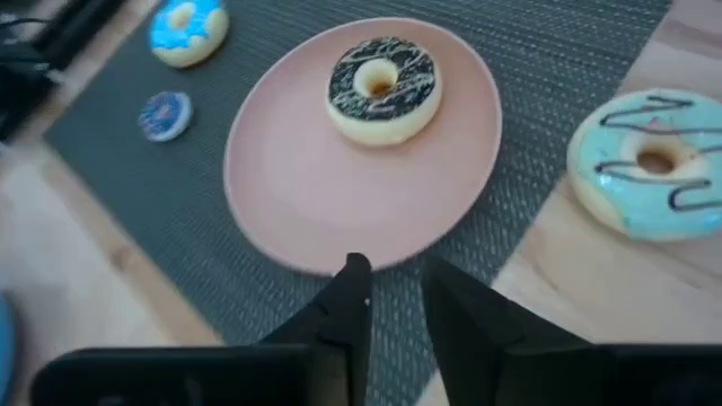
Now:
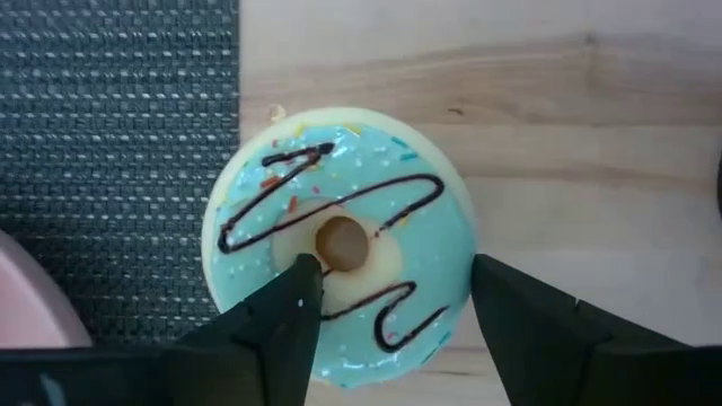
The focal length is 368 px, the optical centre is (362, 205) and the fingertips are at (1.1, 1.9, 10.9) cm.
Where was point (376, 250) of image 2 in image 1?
[687, 164]
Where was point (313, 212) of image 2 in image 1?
[660, 132]
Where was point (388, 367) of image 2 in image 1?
[670, 219]
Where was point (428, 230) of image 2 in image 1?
out of view
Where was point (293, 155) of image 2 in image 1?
[667, 100]
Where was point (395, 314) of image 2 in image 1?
[689, 193]
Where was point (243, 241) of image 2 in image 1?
[616, 123]
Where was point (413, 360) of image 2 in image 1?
[693, 221]
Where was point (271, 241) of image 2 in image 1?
[628, 134]
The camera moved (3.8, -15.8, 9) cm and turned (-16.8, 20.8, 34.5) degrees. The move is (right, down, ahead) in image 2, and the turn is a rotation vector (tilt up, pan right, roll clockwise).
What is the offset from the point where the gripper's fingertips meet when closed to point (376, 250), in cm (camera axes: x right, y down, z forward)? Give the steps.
Same point in image 1: (687, 164)
Lens distortion: small
Corrected for the turn = (687, 164) rotated by (16.8, -20.8, -34.5) degrees = (433, -61)
Parallax in y = -61 − 250 = -311 px
Pixels from centre = -61 − 205 = -266 px
Depth = (focal length × move down − pixels from centre × move ahead) / parallax = (368 × (-15.8) − (-266) × 9) / (-311) = (-5814.4 − (-2394)) / (-311) = -3420.4 / (-311) = 11.0 cm
Right of the camera = (x − centre x) × depth / focal length = (376 − 362) × 11.0 / 368 = 0.4 cm
Down from the camera = (y − centre y) × depth / focal length = (250 − 205) × 11.0 / 368 = 1.3 cm
From the fingertips = (right, down, depth) − fingertips = (0.4, 1.3, 11.0) − (1.1, 1.9, 10.9) = (-0.7, -0.6, 0.1) cm
Would the fingertips close on that exact spot? yes
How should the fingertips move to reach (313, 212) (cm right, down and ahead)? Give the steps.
Same point in image 1: (660, 132)
Lens distortion: small
Corrected for the turn = (660, 132) rotated by (16.8, -20.8, -34.5) degrees = (401, -83)
Parallax in y = -83 − 212 = -295 px
Pixels from centre = -83 − 205 = -288 px
Depth = (focal length × move down − pixels from centre × move ahead) / parallax = (368 × (-15.8) − (-288) × 9) / (-295) = (-5814.4 − (-2592)) / (-295) = -3222.4 / (-295) = 10.9 cm
Right of the camera = (x − centre x) × depth / focal length = (313 − 362) × 10.9 / 368 = -1.5 cm
Down from the camera = (y − centre y) × depth / focal length = (212 − 205) × 10.9 / 368 = 0.2 cm
From the fingertips = (right, down, depth) − fingertips = (-1.5, 0.2, 10.9) − (1.1, 1.9, 10.9) = (-2.6, -1.7, 0.0) cm
Would the fingertips close on that exact spot? maybe
